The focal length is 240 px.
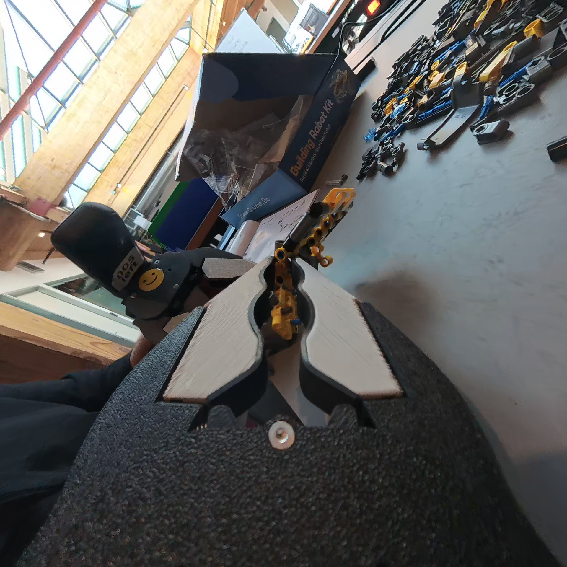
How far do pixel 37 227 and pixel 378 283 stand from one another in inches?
236.55

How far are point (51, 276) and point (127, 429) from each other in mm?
6149

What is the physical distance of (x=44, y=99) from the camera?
436.5 centimetres

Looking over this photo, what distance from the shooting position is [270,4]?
4.436 m

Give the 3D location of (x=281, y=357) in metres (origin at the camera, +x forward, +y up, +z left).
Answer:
(0.197, -0.061, 0.001)

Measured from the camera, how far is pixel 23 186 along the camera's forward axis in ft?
13.224

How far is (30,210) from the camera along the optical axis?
4070mm

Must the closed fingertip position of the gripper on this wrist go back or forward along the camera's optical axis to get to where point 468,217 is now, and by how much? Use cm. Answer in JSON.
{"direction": "back", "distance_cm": 2.5}

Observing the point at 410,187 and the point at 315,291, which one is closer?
the point at 315,291

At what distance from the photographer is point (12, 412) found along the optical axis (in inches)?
9.66

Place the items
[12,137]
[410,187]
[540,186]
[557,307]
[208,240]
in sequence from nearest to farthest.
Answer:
[557,307] → [540,186] → [410,187] → [208,240] → [12,137]

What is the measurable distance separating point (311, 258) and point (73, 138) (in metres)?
6.075

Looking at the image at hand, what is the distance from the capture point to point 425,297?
12.4 cm

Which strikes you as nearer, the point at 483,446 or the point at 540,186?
the point at 483,446

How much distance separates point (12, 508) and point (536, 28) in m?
0.482

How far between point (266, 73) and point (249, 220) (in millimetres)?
230

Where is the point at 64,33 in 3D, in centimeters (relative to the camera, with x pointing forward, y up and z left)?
(421.8, 443.8, 388.8)

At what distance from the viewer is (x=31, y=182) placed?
13.363ft

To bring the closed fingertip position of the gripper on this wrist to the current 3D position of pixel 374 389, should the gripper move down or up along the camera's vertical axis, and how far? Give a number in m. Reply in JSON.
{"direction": "down", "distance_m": 0.043}

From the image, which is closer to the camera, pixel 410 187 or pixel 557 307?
pixel 557 307

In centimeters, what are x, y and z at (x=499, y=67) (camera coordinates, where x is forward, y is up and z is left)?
(16.1, 14.6, -14.6)

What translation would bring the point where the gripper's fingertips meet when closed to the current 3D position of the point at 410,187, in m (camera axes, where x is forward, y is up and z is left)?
(0.026, 0.058, -0.095)

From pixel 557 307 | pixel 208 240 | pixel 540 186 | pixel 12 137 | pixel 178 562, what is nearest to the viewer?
pixel 178 562

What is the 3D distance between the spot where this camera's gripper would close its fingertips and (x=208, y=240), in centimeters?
72.2

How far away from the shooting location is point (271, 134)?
17.45 inches

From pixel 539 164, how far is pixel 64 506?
0.662 ft

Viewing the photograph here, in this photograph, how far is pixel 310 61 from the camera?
35.0 cm
